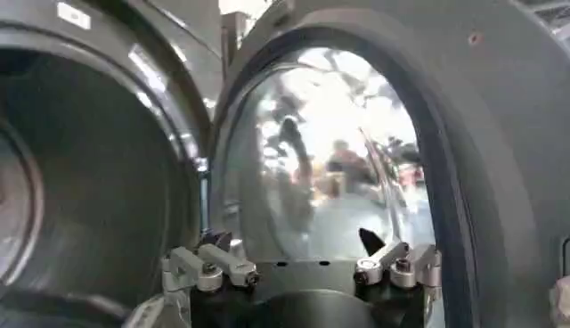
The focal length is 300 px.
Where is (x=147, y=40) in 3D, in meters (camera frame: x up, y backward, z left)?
(0.181, -0.415, 0.197)

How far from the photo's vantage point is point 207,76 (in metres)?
0.570

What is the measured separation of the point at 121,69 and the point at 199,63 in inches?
6.65

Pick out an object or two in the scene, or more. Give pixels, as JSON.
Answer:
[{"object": "drum", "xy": [89, 179]}]

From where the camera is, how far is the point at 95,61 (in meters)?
0.363

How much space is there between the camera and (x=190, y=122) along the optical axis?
497 millimetres

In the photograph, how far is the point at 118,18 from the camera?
37.0 cm

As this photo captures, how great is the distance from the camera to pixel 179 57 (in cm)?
47.7

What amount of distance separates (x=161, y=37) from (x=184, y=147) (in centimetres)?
17.1

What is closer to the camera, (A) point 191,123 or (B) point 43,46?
(B) point 43,46

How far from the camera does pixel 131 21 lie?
387 mm

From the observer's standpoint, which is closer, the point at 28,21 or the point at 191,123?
the point at 28,21

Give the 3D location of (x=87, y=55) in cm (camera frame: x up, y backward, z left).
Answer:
(13.5, -35.1, 23.9)

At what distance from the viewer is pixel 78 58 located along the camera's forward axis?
1.131 feet

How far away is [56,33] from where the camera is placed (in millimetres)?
312

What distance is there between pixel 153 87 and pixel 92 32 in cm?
10.7

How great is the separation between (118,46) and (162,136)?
0.478ft
